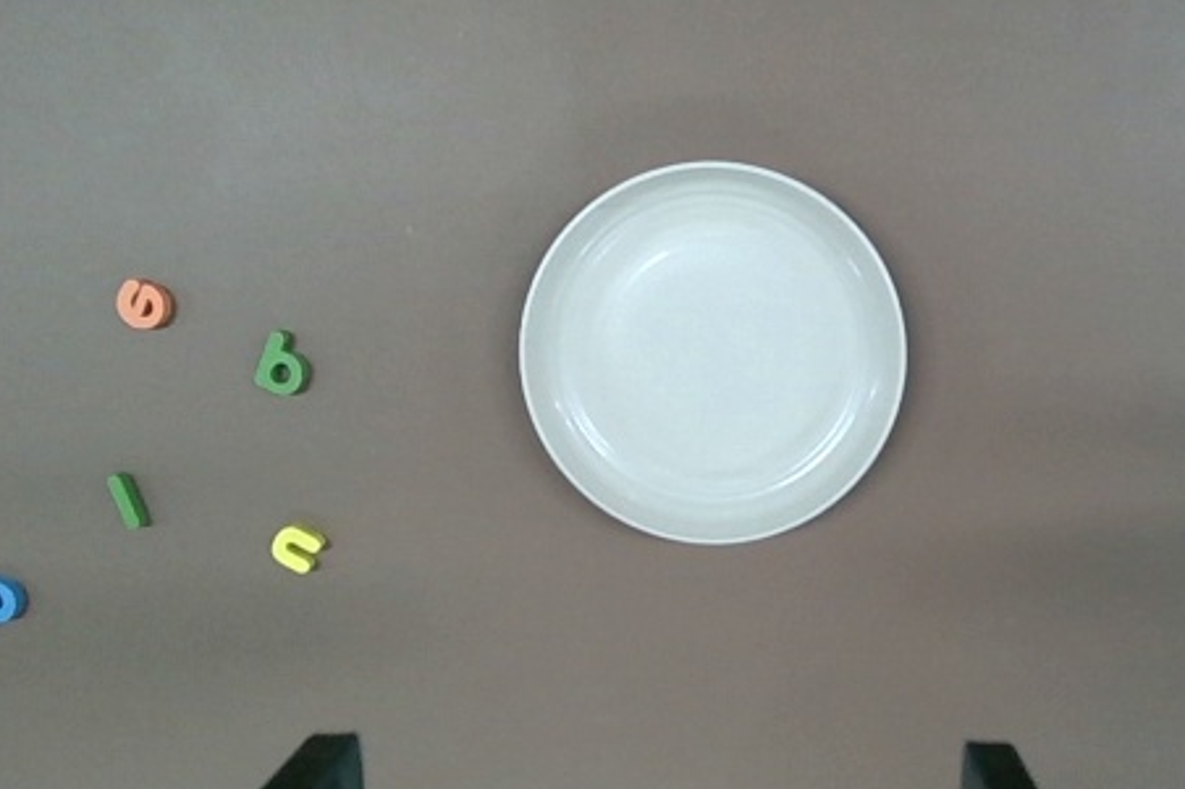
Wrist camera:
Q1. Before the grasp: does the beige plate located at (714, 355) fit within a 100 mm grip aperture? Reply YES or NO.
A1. NO

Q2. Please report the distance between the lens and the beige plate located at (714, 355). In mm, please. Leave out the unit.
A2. 541

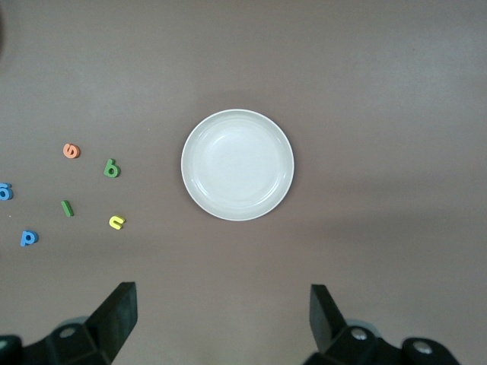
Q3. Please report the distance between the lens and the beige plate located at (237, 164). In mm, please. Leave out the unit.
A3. 537

